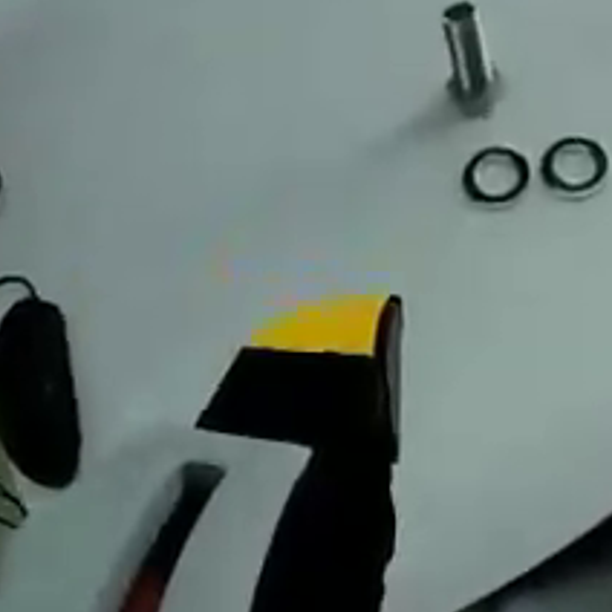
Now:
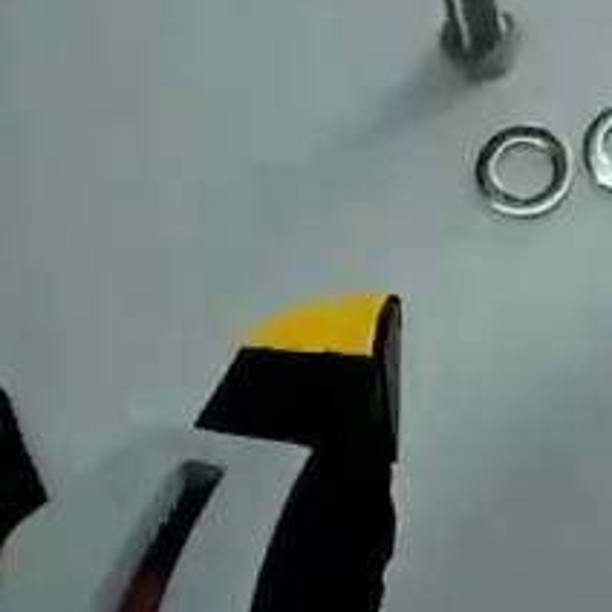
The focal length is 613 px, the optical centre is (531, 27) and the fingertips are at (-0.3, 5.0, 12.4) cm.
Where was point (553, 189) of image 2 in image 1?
[518, 191]
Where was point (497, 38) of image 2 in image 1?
[486, 84]
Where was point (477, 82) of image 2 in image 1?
[472, 116]
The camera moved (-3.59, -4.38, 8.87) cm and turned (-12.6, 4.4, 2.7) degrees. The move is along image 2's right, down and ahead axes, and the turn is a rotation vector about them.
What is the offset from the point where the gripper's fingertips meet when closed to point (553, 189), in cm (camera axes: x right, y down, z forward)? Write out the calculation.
Same point in image 1: (518, 191)
Lens distortion: small
Without the rotation = (518, 191) rotated by (12.6, -4.4, -2.7) degrees = (476, 54)
Disparity in y = 54 - 189 = -135 px
Pixels from centre = 54 - 27 = 27 px
Depth = (focal length × move down - pixels from centre × move ahead) / disparity = (613 × (-4.38) - 27 × 8.87) / (-135) = (-2684.94 - 239.49) / (-135) = -2924.43 / (-135) = 21.7 cm
Right of the camera ≈ 0.8 cm
Down from the camera ≈ 5.9 cm
From the fingertips = (right, down, depth) - fingertips = (0.8, 5.9, 21.7) - (-0.3, 5.0, 12.4) = (1.1, 0.9, 9.3) cm
Between the fingers? no
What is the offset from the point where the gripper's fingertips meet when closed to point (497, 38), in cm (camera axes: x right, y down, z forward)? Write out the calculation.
Same point in image 1: (486, 84)
Lens distortion: small
Without the rotation = (486, 84) rotated by (12.6, -4.4, -2.7) degrees = (437, -48)
Disparity in y = -48 - 38 = -86 px
Pixels from centre = -48 - 27 = -75 px
Depth = (focal length × move down - pixels from centre × move ahead) / disparity = (613 × (-4.38) - (-75) × 8.87) / (-86) = (-2684.94 - (-665.25)) / (-86) = -2019.69 / (-86) = 23.5 cm
Right of the camera = (x - centre x) × depth / focal length = (497 - 531) × 23.5 / 613 = -1.3 cm
Down from the camera = (y - centre y) × depth / focal length = (38 - 27) × 23.5 / 613 = 0.4 cm
From the fingertips = (right, down, depth) - fingertips = (-1.3, 0.4, 23.5) - (-0.3, 5.0, 12.4) = (-1.0, -4.6, 11.1) cm
Between the fingers? no
